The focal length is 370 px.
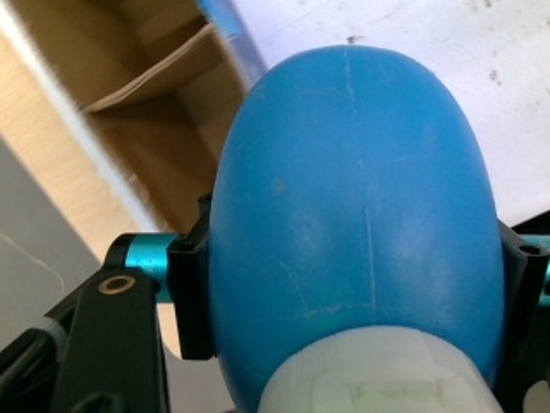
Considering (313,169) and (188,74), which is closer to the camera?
(313,169)

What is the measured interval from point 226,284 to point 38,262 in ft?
4.681

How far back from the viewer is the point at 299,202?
0.071 metres

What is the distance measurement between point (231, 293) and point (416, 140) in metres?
0.048

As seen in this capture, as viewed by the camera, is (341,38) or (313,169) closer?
(313,169)

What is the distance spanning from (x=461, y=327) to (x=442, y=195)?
25mm

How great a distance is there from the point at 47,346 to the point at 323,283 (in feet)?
0.166

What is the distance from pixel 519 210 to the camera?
387mm

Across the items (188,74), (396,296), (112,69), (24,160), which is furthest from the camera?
(24,160)

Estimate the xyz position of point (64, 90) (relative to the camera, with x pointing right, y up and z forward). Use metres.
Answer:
(-0.124, 0.069, 0.231)

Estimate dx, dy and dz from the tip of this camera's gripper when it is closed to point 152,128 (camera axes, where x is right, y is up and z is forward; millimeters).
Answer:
(-117, 65, 197)

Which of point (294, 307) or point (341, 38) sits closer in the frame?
point (294, 307)

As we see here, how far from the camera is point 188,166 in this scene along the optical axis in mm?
337

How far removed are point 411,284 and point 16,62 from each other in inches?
18.99

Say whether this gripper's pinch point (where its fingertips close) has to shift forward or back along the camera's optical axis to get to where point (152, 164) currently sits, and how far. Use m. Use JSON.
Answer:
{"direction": "forward", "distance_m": 0.171}

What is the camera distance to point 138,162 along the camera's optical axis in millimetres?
265

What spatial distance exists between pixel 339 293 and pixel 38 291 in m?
1.510

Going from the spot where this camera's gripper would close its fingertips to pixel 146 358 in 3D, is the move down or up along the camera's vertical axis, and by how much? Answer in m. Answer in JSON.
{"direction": "down", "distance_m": 0.021}

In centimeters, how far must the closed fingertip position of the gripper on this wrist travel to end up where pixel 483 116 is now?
32.9

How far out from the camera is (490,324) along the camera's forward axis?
70 mm

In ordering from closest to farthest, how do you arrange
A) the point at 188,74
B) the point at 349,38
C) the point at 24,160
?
the point at 188,74 → the point at 349,38 → the point at 24,160

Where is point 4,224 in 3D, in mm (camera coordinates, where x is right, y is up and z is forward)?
(-845, -57, 1242)

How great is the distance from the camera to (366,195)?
0.069 metres

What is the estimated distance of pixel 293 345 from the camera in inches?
2.62

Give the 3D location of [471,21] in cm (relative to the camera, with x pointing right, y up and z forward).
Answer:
(18.5, 17.4, 33.4)

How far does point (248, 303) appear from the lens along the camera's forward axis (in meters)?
0.072

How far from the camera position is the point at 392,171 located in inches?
2.78
